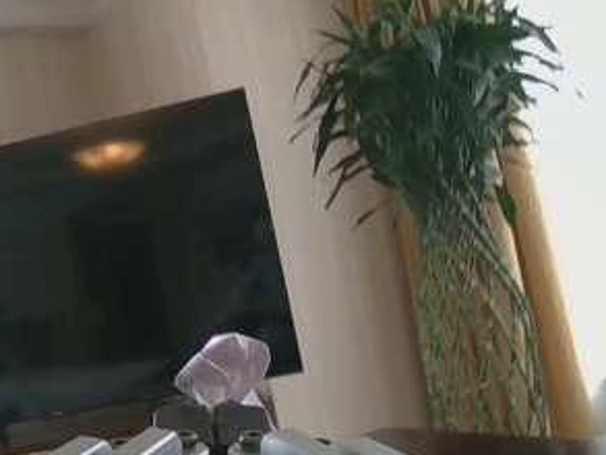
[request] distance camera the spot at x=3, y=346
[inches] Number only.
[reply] 94.6
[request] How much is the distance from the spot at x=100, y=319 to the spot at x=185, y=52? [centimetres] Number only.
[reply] 101.2
